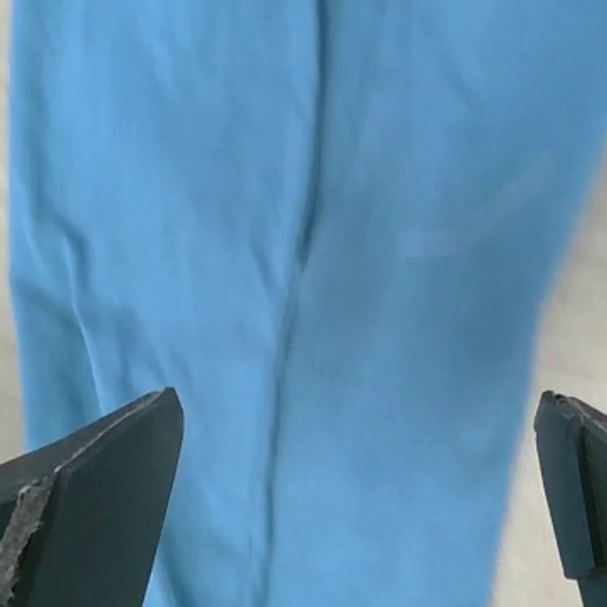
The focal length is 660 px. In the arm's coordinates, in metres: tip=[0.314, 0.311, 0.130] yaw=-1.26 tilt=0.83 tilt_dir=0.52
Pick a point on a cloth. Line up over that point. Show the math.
Cloth: pixel (306, 152)
Spot straight below the gripper: (426, 360)
Error right in the image ≈ -0.045 m
Error up in the image ≈ 0.080 m
Image right, in the arm's axes = (cos(yaw), sin(yaw)) = (cos(-1.26), sin(-1.26)) = (0.306, -0.952)
Image up, in the arm's axes = (-sin(yaw), cos(yaw)) = (0.952, 0.306)
Move = error right × image right + error up × image up = -0.045 × (0.306, -0.952) + 0.080 × (0.952, 0.306) = (0.062, 0.067) m
New position = tip + move = (0.314, 0.311) + (0.062, 0.067) = (0.376, 0.378) m
Length of the move = √(0.062² + 0.067²) = 0.091 m
Lined up before moving (within 0.02 m)? 0.091 ≥ 0.02, so no
